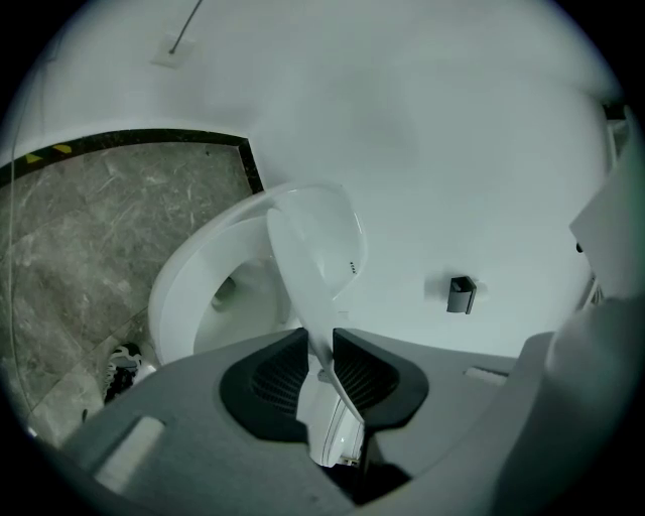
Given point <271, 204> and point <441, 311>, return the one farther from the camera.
point <441, 311>
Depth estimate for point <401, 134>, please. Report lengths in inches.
19.7
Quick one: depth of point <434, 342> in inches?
33.3
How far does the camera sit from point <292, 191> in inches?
14.5
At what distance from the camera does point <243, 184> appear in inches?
31.8
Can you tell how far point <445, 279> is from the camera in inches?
26.6
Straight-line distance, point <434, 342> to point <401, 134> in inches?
50.1
